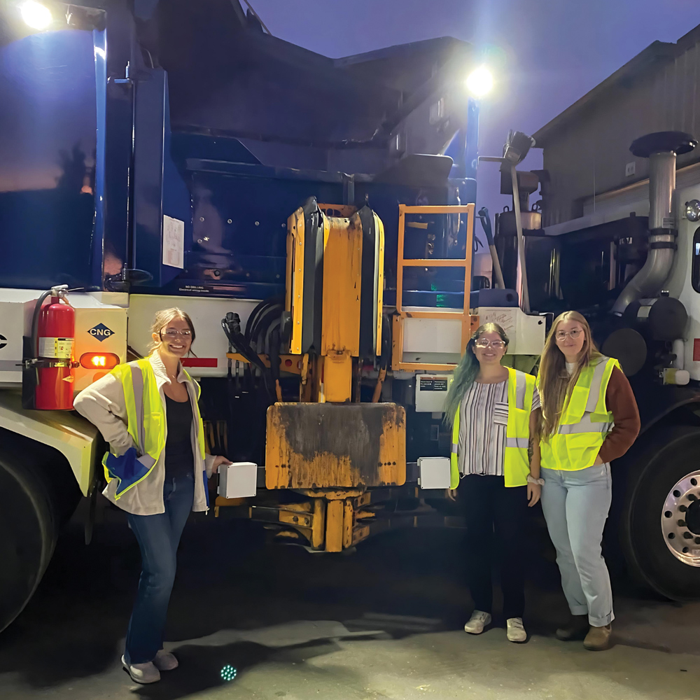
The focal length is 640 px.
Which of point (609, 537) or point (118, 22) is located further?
point (609, 537)

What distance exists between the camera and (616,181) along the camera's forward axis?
16.2ft

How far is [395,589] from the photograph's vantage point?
12.6ft

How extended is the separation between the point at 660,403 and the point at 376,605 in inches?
79.5

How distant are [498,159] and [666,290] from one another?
149 cm

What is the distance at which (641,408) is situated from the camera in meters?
3.81

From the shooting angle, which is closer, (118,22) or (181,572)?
(118,22)

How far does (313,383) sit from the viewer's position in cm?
336

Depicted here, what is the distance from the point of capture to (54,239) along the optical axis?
3.00 m

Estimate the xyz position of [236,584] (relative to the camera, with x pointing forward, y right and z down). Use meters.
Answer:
(3.86, -0.68, 1.41)

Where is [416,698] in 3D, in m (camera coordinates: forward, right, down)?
(2.66, 0.27, 1.44)

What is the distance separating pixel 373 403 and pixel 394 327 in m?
0.47

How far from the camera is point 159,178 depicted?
3170mm

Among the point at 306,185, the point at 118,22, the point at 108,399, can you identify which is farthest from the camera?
the point at 306,185

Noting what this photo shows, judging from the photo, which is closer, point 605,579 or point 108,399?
point 108,399

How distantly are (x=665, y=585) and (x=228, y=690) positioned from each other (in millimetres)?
2554

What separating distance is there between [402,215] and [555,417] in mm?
1403

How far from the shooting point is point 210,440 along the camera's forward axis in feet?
11.8

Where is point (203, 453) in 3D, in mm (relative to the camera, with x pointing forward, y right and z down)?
(2885, -657, 466)

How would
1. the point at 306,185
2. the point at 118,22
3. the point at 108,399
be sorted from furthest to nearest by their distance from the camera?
the point at 306,185 > the point at 118,22 > the point at 108,399

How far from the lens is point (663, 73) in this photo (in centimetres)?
480

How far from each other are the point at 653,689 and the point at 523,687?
57 centimetres

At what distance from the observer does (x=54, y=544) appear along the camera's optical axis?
10.0 feet
